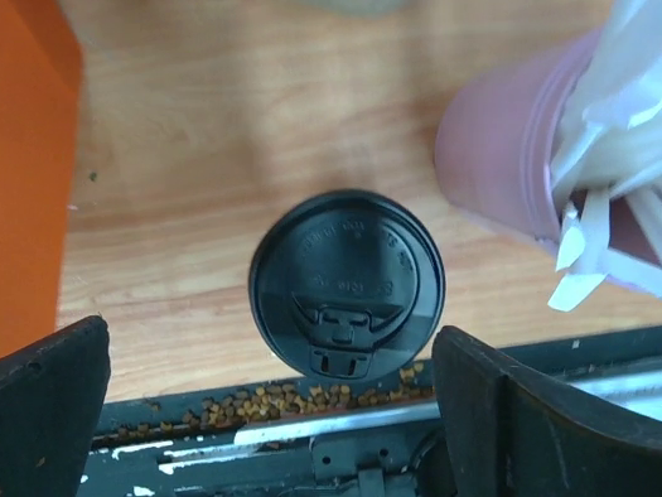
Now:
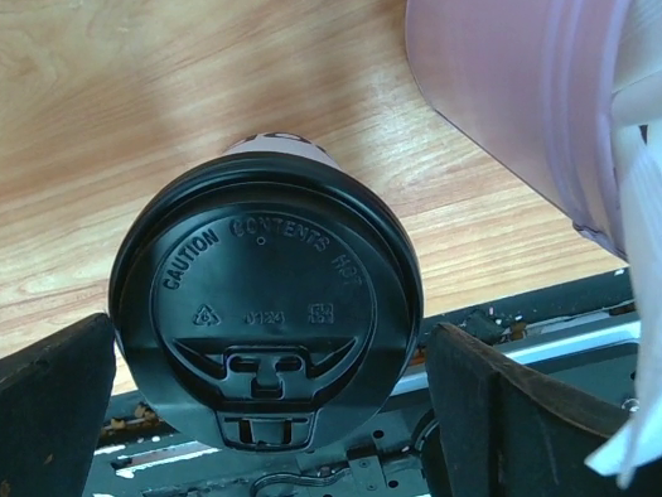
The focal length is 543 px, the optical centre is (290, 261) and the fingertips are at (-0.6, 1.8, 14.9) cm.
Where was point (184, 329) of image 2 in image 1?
[301, 288]
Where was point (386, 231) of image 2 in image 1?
[429, 243]
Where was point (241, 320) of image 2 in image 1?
[336, 286]
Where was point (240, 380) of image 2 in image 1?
[326, 328]
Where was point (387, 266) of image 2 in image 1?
[430, 263]
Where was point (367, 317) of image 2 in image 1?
[413, 294]
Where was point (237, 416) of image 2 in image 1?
[322, 351]
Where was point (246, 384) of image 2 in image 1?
[330, 331]
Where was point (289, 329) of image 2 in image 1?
[364, 296]
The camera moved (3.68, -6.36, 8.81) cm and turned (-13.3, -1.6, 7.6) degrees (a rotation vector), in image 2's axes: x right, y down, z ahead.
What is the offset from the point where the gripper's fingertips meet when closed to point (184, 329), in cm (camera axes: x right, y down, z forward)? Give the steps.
Same point in image 1: (301, 288)
Lens distortion: small
Corrected for the turn = (301, 288) rotated by (13.3, 1.6, -7.6) degrees = (312, 158)
Shift in y = 158 - 329 = -171 px
Pixels from centre = 158 - 261 = -103 px
Depth = (focal length · move down - pixels from centre · move ahead) / shift = (543 · (-6.36) - (-103) · 8.81) / (-171) = (-3453.48 - (-907.43)) / (-171) = -2546.05 / (-171) = 14.9 cm
Right of the camera = (x - centre x) · depth / focal length = (184 - 290) · 14.9 / 543 = -2.9 cm
Down from the camera = (y - centre y) · depth / focal length = (329 - 261) · 14.9 / 543 = 1.9 cm
From the fingertips = (right, down, depth) - fingertips = (-2.9, 1.9, 14.9) - (-0.6, 1.8, 14.9) = (-2.3, 0.1, 0.0) cm
Between the fingers? maybe
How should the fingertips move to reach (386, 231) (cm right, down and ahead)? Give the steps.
Same point in image 1: (429, 243)
Lens distortion: small
Corrected for the turn = (429, 243) rotated by (13.3, 1.6, -7.6) degrees = (439, 93)
Shift in y = 93 - 231 = -138 px
Pixels from centre = 93 - 261 = -168 px
Depth = (focal length · move down - pixels from centre · move ahead) / shift = (543 · (-6.36) - (-168) · 8.81) / (-138) = (-3453.48 - (-1480.08)) / (-138) = -1973.4 / (-138) = 14.3 cm
Right of the camera = (x - centre x) · depth / focal length = (386 - 290) · 14.3 / 543 = 2.5 cm
Down from the camera = (y - centre y) · depth / focal length = (231 - 261) · 14.3 / 543 = -0.8 cm
From the fingertips = (right, down, depth) - fingertips = (2.5, -0.8, 14.3) - (-0.6, 1.8, 14.9) = (3.1, -2.6, -0.6) cm
Between the fingers? no
